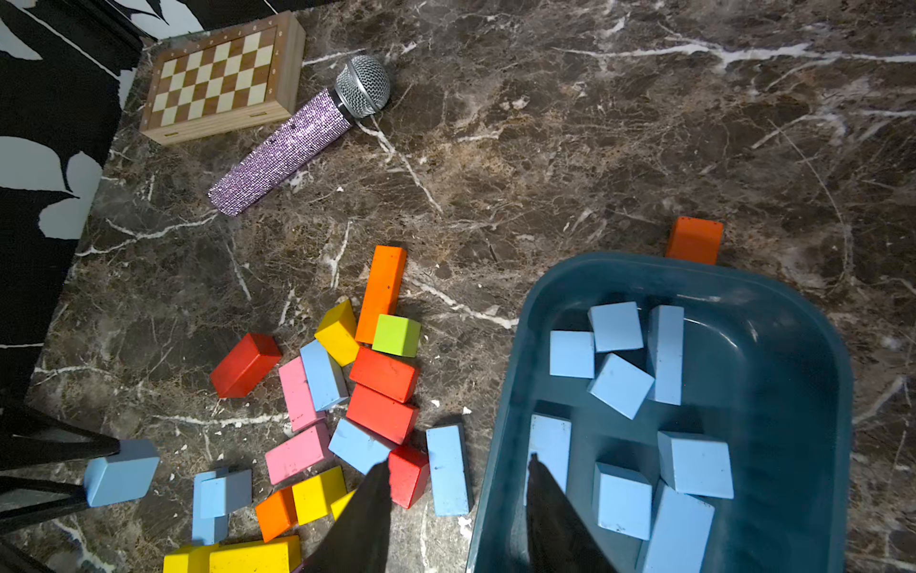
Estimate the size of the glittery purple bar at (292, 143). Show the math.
True span ≈ 17.8 cm
Opposite edges: (216, 206), (337, 108)
Apparent span = √((337 - 216)² + (206 - 108)²) = 156 px
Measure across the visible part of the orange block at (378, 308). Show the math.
True span ≈ 8.8 cm
Opposite edges: (370, 343), (392, 247)
Apparent span = √((392 - 370)² + (343 - 247)²) = 98 px
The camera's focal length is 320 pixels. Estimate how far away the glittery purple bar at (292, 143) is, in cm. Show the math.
Distance from the camera = focal length × true span / apparent span = 320 × 17.8 / 156 = 36.5 cm
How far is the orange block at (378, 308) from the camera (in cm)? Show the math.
Distance from the camera = focal length × true span / apparent span = 320 × 8.8 / 98 = 28.7 cm
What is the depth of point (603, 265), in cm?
20.9
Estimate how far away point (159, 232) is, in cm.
43.5
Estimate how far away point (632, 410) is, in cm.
21.2
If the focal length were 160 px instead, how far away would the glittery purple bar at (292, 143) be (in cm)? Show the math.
Distance from the camera = focal length × true span / apparent span = 160 × 17.8 / 156 = 18.3 cm
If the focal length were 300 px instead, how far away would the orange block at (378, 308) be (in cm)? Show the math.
Distance from the camera = focal length × true span / apparent span = 300 × 8.8 / 98 = 26.9 cm
